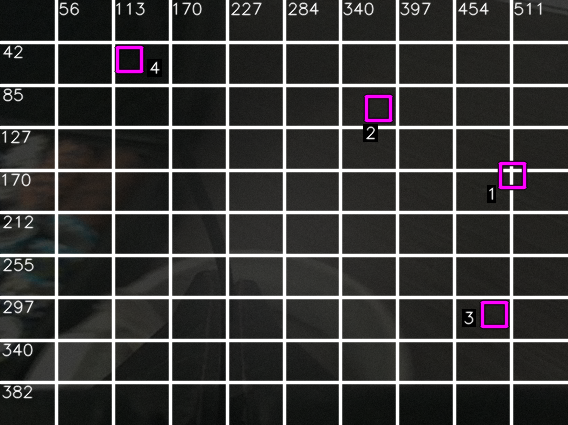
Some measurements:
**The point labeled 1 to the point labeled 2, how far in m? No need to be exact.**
0.13

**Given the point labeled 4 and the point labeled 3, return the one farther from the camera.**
point labeled 4

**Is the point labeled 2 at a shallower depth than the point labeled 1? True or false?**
false

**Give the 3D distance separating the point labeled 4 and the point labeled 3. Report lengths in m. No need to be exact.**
0.34

